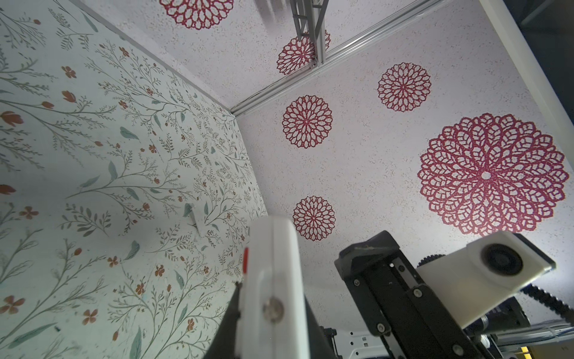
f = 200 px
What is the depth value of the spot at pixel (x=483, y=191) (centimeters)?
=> 66.3 cm
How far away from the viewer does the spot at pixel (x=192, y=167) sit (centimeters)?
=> 46.8 cm
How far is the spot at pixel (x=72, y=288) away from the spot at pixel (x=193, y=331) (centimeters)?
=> 18.3 cm
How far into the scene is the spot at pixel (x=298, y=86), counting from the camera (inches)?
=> 33.3 in
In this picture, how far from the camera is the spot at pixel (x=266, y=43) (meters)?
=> 0.637 m
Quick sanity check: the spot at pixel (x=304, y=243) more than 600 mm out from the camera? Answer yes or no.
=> yes
